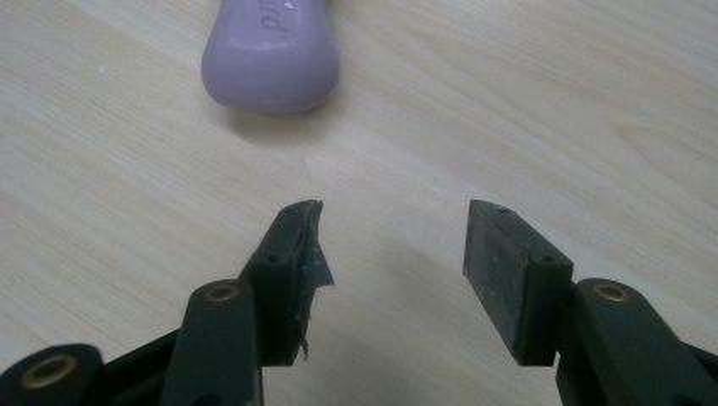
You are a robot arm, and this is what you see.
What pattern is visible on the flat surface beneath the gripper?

The surface displays a pale wood-grain pattern.

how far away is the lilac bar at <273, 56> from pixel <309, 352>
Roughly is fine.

about 11 cm

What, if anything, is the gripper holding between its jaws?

The gripper is not holding anything between its jaws.

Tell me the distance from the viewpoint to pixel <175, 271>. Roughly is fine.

about 14 cm

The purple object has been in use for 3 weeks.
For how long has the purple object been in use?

The purple object has been in use for 3 weeks.

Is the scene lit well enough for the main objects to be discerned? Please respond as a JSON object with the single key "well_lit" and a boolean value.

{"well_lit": true}

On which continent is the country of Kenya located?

Kenya is located in Africa.

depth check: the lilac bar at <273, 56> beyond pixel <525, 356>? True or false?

true

